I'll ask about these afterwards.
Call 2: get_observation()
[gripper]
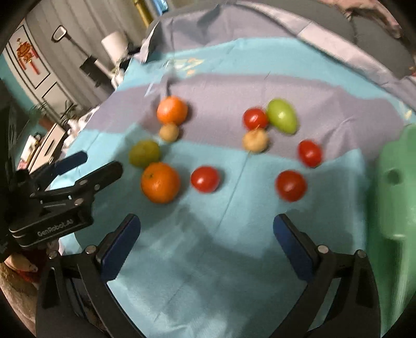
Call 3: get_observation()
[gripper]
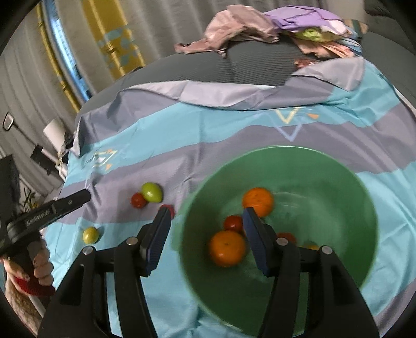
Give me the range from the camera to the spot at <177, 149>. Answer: 34.1 centimeters.
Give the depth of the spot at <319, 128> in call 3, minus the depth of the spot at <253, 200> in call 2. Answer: 14.6 centimeters.
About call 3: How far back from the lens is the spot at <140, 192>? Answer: 30.3 centimeters.
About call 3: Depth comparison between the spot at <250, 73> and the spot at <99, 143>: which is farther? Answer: The spot at <99, 143>.
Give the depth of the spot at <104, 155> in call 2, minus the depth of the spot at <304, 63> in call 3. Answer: -10.2 centimeters.
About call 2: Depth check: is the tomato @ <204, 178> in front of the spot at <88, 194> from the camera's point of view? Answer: Nope.
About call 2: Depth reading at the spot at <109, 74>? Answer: 97.3 centimeters.
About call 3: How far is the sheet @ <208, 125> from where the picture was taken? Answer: 40.1 centimeters.
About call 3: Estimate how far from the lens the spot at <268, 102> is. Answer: 36.2 centimeters.
